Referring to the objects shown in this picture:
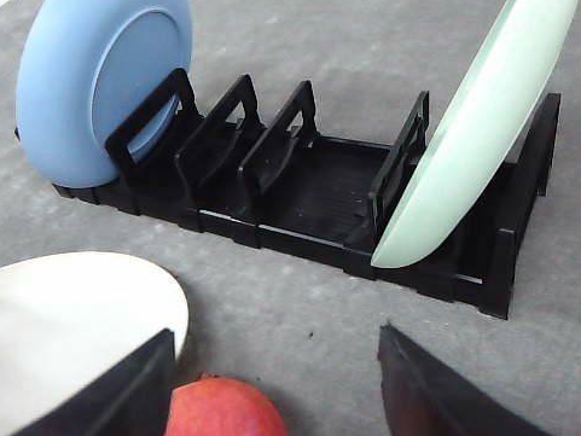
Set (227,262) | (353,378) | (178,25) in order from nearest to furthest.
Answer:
(353,378) → (227,262) → (178,25)

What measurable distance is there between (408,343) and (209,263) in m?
0.31

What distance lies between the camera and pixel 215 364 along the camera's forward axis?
0.35 metres

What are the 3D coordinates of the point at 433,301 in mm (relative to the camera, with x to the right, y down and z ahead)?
(90, 53, 350)

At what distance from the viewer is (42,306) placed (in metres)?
0.40

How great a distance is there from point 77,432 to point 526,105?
214 mm

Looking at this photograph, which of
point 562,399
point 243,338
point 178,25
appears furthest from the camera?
point 178,25

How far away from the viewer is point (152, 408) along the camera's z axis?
10.4 centimetres

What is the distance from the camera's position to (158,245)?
43.8cm

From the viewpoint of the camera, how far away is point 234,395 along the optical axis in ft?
0.87

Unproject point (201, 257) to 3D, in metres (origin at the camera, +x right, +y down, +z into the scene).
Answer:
(-0.069, 0.031, 0.419)

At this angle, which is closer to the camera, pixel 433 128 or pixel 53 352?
pixel 53 352

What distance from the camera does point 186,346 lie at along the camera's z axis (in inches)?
14.48

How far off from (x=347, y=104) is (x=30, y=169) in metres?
0.33

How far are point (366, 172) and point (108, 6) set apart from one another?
221 mm

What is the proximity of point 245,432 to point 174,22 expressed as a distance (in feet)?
1.05

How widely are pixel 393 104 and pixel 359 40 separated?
0.12 m

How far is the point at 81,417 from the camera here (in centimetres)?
8.5

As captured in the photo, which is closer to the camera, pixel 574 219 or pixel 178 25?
pixel 574 219

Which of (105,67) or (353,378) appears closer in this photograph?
(353,378)

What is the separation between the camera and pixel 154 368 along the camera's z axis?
0.10m

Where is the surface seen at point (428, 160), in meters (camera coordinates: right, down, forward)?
(0.062, -0.026, 0.249)

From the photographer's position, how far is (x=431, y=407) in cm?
9.1
